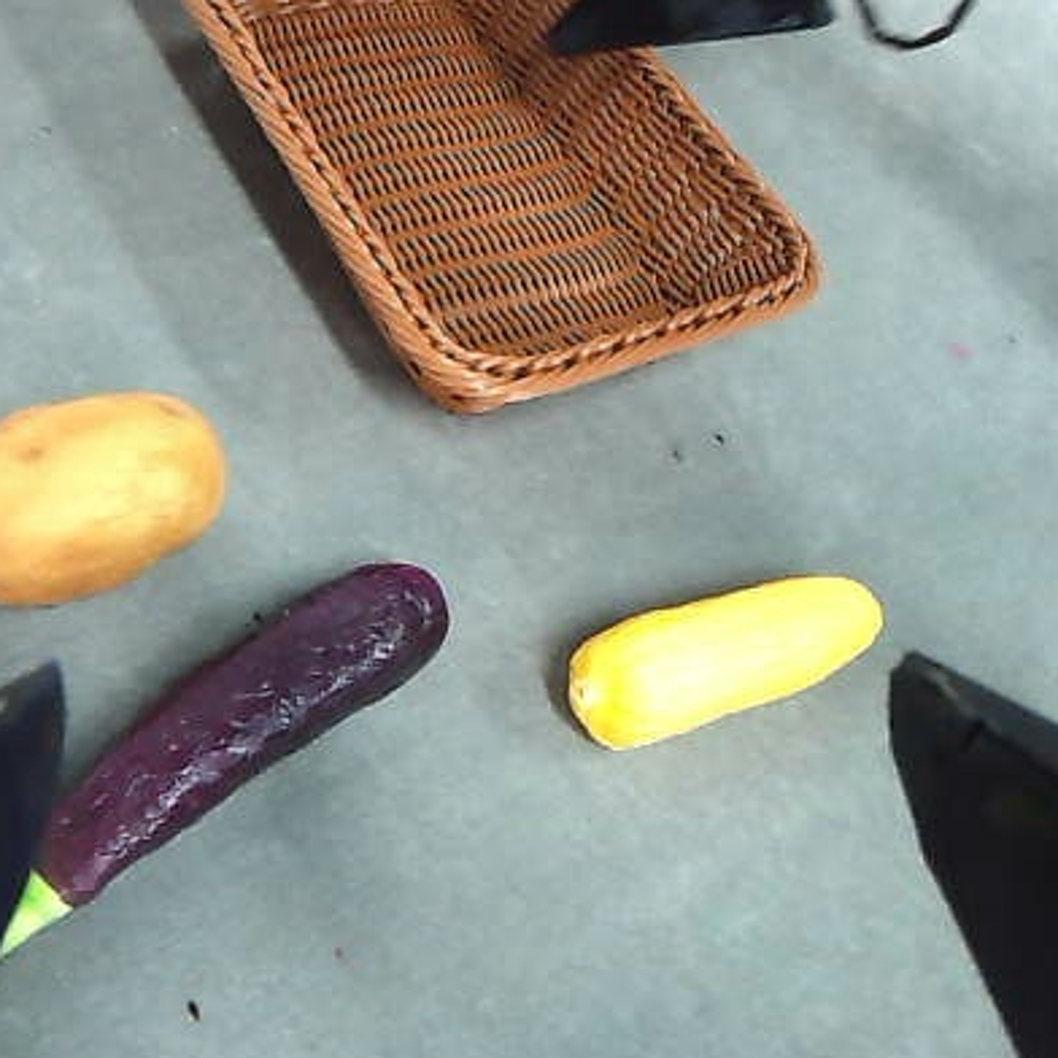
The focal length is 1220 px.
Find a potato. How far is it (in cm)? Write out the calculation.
Pixel: (68, 497)
Edge pixels: (44, 405), (106, 589)
Size in the image = sqrt((106 - 44)^2 + (589 - 405)^2) = 194 px
Physical size: about 6.0 cm
Depth = focal length * physical size / size in the image = 1220 * 6.0 / 194 = 37.7 cm
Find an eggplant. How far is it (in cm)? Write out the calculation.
Pixel: (368, 627)
Edge pixels: (197, 670), (264, 768)
Size in the image = sqrt((264 - 197)^2 + (768 - 670)^2) = 119 px
Physical size: about 3.5 cm
Depth = focal length * physical size / size in the image = 1220 * 3.5 / 119 = 35.9 cm
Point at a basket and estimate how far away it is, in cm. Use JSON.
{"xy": [543, 222], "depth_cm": 56.1}
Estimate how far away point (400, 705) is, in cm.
40.9
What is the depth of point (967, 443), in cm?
56.2
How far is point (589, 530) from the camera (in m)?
0.47
